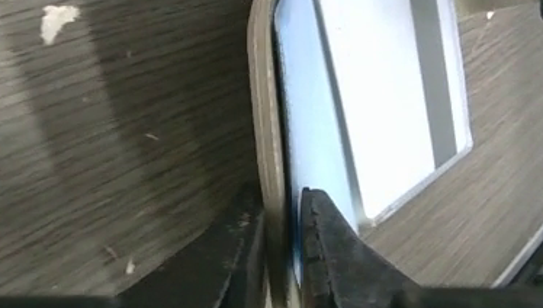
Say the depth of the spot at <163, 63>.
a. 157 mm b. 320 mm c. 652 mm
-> a. 157 mm
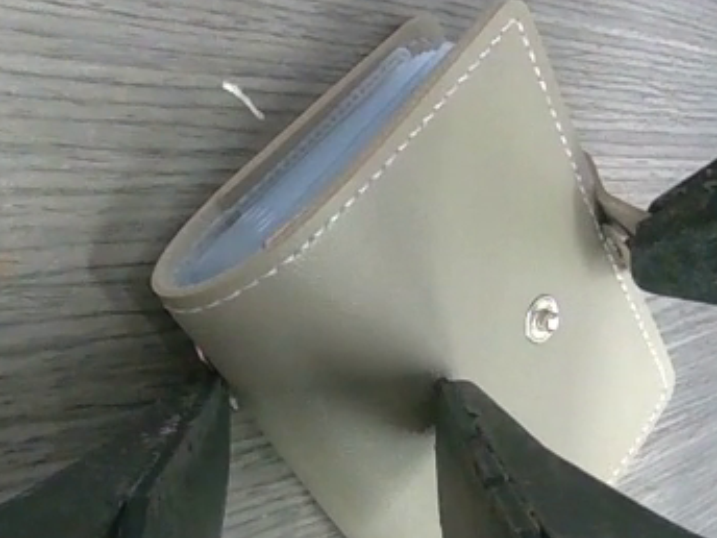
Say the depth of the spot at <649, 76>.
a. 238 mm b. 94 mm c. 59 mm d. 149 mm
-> a. 238 mm
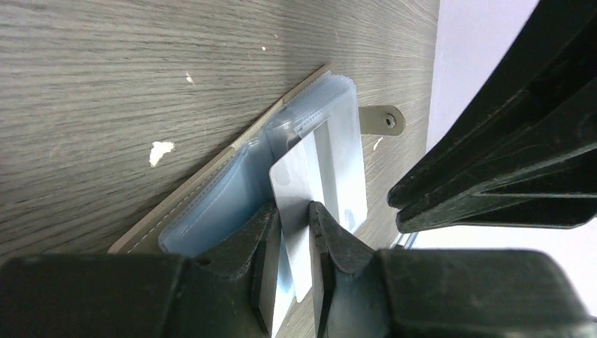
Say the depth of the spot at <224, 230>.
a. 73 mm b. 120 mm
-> b. 120 mm
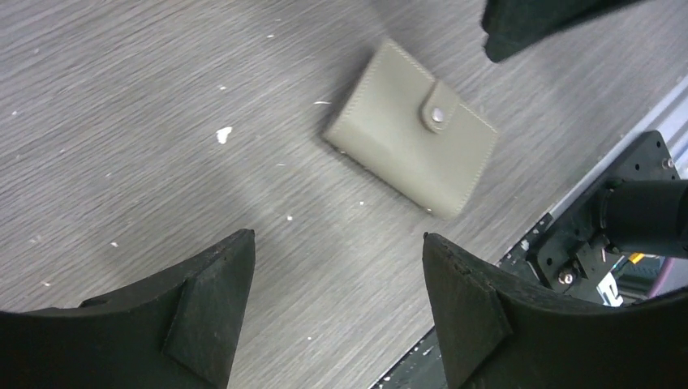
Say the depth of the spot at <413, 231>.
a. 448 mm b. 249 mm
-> b. 249 mm
